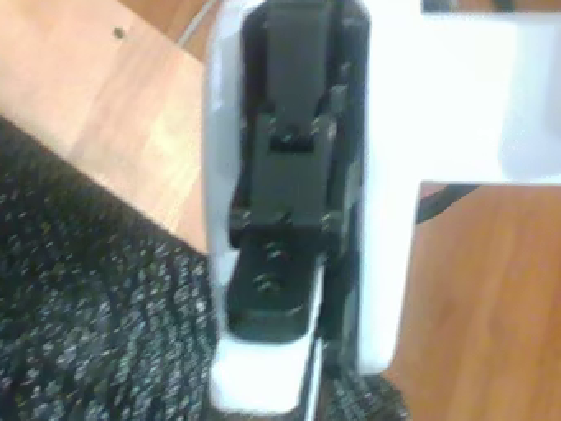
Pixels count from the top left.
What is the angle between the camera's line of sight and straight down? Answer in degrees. 39°.
